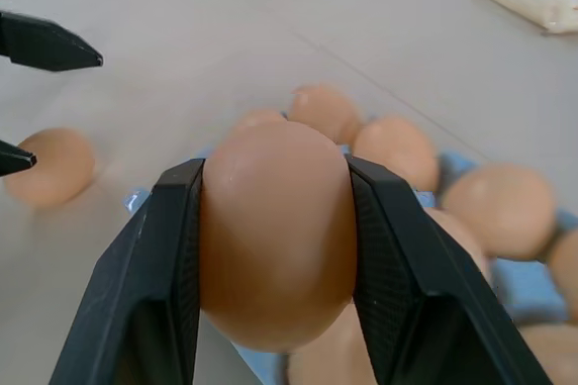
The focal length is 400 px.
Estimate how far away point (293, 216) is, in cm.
7.6
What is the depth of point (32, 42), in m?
0.21
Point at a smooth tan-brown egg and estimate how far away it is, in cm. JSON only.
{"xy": [278, 246], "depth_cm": 7.5}
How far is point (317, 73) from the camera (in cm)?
34.7
